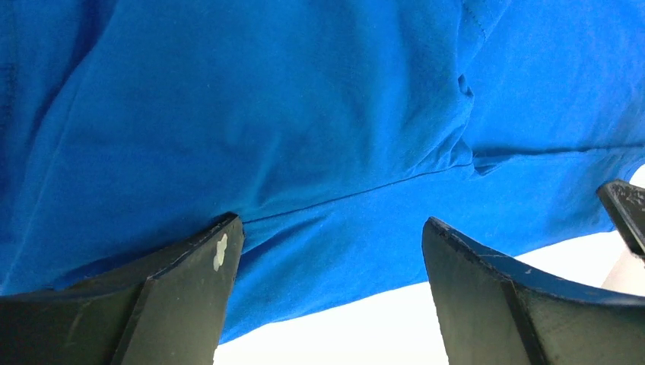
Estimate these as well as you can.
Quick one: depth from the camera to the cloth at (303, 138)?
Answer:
The distance from the camera to the cloth at (303, 138) is 15 centimeters.
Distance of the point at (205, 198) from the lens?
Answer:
From the viewpoint of this photo, the point at (205, 198) is 13 centimeters away.
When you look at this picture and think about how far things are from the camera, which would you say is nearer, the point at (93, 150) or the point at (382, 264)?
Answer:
Depth-wise, of the point at (93, 150) and the point at (382, 264), the nearer is the point at (93, 150).
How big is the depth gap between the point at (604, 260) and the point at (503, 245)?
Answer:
How much farther the point at (604, 260) is than the point at (503, 245) from the camera: 28 centimeters.
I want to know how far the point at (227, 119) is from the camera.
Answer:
The range from the camera to the point at (227, 119) is 13 centimeters.
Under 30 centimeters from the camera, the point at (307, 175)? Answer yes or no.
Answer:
yes
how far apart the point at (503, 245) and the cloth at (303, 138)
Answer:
The real-world distance between the point at (503, 245) and the cloth at (303, 138) is approximately 25 centimeters.
